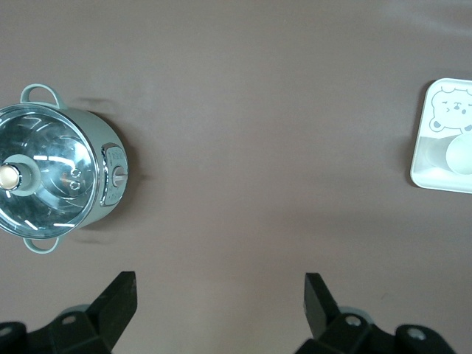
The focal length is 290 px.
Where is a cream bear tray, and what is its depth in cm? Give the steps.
Location: (441, 166)
Endpoints: (441, 79), (441, 189)
Apparent size = 189 - 79 = 110 px
Actual size ~ 22.2 cm
Distance = focal length * actual size / apparent size = 290 * 22.2 / 110 = 58.5 cm
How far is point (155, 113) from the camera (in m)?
0.610
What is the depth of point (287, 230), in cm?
62.7
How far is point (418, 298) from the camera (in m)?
0.632
